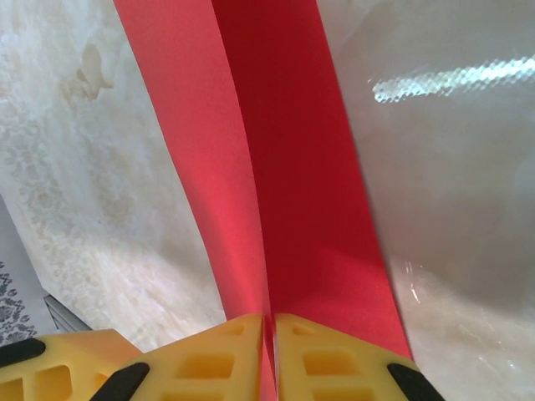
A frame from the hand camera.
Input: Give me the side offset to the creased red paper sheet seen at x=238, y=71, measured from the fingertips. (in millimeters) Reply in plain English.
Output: 10 mm to the left, roughly.
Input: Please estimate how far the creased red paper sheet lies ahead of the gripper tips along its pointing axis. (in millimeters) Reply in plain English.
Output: Approximately 44 mm.
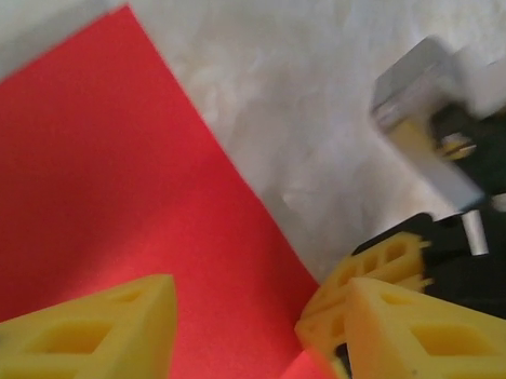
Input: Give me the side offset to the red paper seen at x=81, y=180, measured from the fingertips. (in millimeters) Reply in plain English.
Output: 54 mm to the left, roughly.
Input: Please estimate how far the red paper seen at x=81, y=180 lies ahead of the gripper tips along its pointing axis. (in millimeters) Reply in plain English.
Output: Approximately 39 mm.
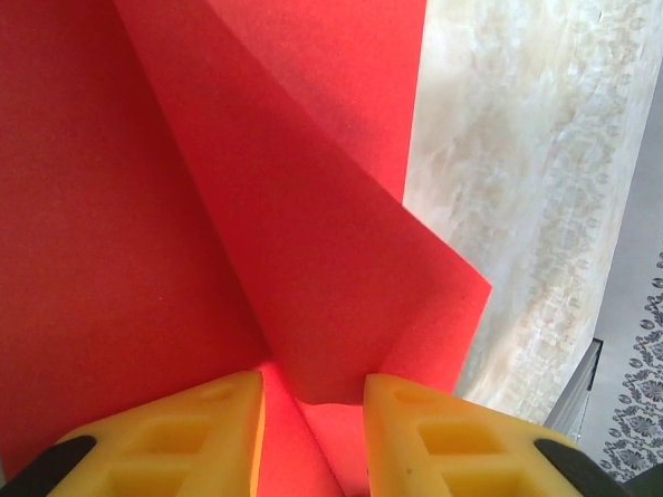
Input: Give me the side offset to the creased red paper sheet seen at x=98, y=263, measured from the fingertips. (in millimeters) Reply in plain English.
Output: 31 mm to the left, roughly.
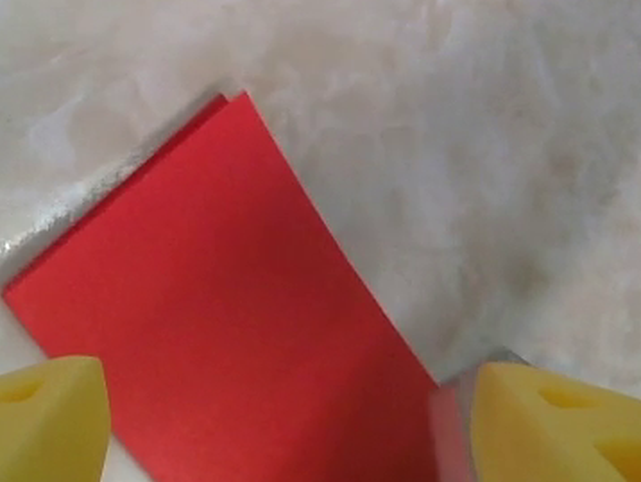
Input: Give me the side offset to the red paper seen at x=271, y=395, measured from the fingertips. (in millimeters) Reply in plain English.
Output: 6 mm to the left, roughly.
